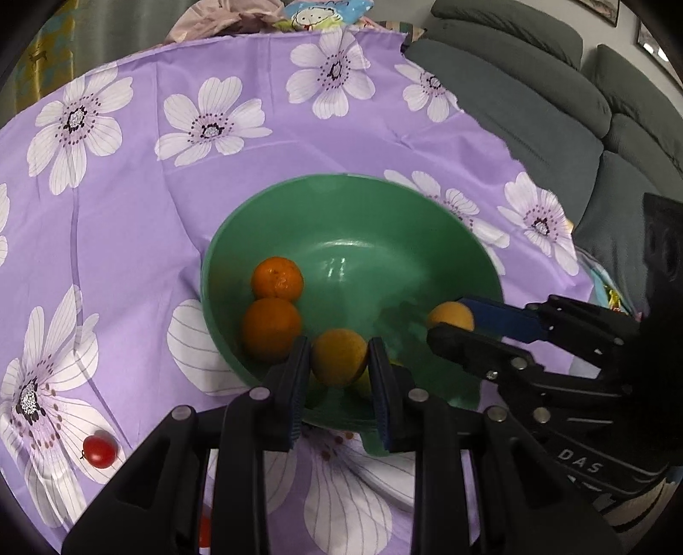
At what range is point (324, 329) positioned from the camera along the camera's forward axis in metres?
0.21

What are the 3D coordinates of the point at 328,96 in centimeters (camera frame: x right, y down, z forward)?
(-3.3, -43.6, 51.5)

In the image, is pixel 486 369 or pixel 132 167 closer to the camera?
pixel 486 369

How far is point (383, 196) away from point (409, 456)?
21.9cm

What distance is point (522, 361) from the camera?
0.281 feet

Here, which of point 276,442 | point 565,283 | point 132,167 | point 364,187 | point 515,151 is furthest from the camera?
point 515,151

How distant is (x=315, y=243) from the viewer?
251 millimetres

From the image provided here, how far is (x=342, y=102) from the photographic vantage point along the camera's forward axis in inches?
21.09

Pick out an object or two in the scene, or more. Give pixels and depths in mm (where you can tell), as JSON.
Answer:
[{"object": "grey sofa", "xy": [555, 106]}, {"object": "purple flowered cloth", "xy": [127, 222], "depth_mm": 243}, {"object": "red tomato", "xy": [100, 451]}, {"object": "round yellow-brown fruit", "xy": [339, 356], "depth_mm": 108}, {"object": "green bowl", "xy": [384, 205], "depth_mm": 241}]

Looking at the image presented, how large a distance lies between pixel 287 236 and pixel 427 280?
140 millimetres

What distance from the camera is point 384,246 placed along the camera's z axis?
26.4cm

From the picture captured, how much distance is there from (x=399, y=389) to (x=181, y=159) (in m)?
0.45

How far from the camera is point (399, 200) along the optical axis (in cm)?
23.3

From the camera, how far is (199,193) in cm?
28.9

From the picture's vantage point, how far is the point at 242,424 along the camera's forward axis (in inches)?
2.39

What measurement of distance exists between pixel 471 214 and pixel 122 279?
0.51 m

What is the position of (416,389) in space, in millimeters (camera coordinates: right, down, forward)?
(24, 36, 78)

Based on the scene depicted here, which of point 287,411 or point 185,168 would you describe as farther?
point 185,168
